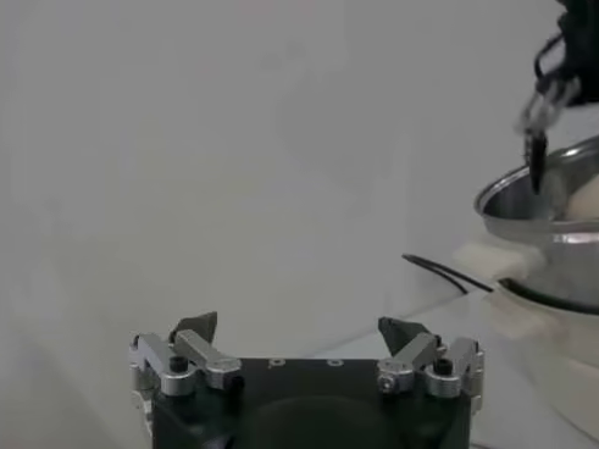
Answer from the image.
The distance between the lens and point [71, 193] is 23.6 in.
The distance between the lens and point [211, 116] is 24.1 in.
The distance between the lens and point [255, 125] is 24.5 in.
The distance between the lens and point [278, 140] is 24.8 in.
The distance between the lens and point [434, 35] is 24.9 in.
